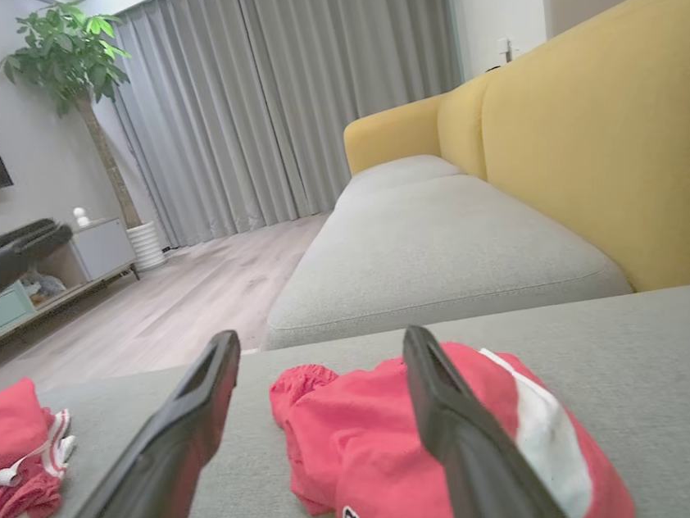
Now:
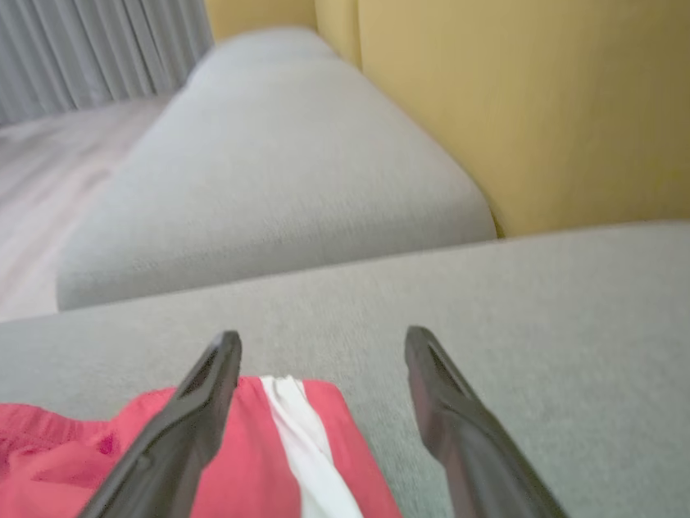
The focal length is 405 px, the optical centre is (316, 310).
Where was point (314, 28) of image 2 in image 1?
[439, 155]
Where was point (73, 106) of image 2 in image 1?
[235, 231]
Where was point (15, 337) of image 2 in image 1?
[268, 353]
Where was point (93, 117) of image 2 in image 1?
[250, 238]
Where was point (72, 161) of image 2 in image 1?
[236, 270]
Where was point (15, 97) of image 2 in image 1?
[193, 225]
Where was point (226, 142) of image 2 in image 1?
[384, 239]
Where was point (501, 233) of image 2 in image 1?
[636, 291]
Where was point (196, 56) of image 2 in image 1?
[334, 186]
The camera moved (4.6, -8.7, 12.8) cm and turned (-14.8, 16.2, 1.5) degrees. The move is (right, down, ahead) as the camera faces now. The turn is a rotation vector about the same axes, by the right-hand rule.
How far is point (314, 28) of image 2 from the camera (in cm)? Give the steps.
Same point in image 1: (439, 155)
Lens distortion: small
Corrected for the turn = (439, 155) rotated by (14.8, -16.2, -1.5) degrees = (323, 27)
Disparity in x = 323 - 314 = 9 px, too small to triangulate
Estimated depth: about 219.9 cm
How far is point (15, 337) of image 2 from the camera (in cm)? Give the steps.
Same point in image 1: (268, 353)
Lens distortion: small
Corrected for the turn = (268, 353) rotated by (14.8, -16.2, -1.5) degrees = (143, 249)
Disparity in x = 143 - 15 = 128 px
Pixels from centre = 143 - 316 = -173 px
Depth = (focal length * move right - pixels from centre * move ahead) / disparity = (405 * 4.6 - (-173) * 12.8) / 128 = (1863 - (-2214.4)) / 128 = 4077.4 / 128 = 31.9 cm
